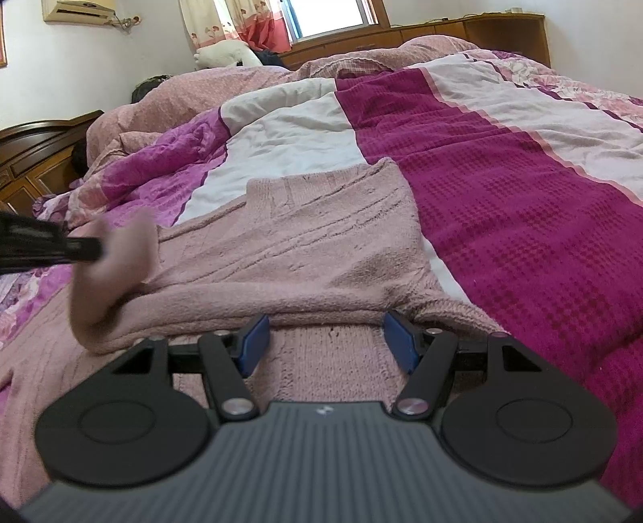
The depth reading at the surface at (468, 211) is 0.211 m.
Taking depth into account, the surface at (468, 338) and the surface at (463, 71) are 0.591 m apart.
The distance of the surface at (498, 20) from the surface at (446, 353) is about 2.311 m.
